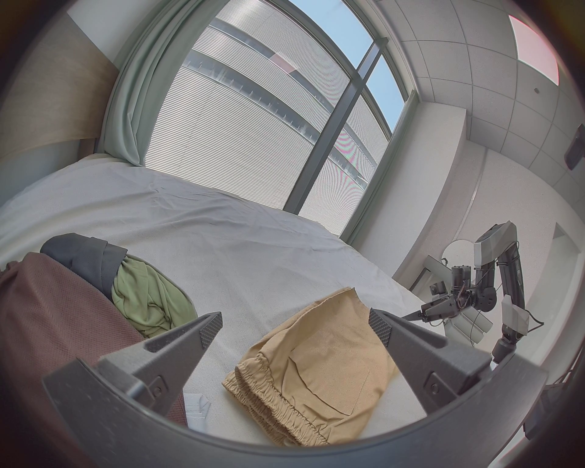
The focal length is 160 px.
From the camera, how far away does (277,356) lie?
0.152 meters

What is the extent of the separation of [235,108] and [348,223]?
70.96 inches

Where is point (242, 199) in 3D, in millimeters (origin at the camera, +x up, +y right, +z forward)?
(237, -344, 1038)

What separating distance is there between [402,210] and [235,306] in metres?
2.180

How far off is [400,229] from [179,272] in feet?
7.200

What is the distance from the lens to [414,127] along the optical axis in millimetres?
1656

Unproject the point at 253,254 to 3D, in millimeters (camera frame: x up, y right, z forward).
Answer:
(-59, -117, 462)

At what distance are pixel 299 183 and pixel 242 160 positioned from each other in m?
0.612

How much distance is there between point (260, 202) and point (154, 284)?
4.234 ft

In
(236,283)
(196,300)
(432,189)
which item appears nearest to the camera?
(196,300)

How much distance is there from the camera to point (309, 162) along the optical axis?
57.20 inches

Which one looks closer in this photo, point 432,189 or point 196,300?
point 196,300

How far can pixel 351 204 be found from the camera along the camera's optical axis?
204.1cm

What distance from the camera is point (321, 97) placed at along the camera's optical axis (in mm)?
1172

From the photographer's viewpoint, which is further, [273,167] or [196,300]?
[273,167]

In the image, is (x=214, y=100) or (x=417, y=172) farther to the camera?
(x=417, y=172)

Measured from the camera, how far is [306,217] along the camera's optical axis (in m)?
1.709

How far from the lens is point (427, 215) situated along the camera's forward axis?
5.085ft

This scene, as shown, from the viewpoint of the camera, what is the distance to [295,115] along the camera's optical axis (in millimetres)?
1146

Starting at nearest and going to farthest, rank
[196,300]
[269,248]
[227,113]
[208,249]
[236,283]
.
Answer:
[196,300], [236,283], [208,249], [269,248], [227,113]

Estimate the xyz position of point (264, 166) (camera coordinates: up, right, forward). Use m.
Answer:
(0.564, -0.229, 1.245)

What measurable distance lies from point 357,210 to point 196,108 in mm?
2009

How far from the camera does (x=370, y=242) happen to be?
79.37 inches
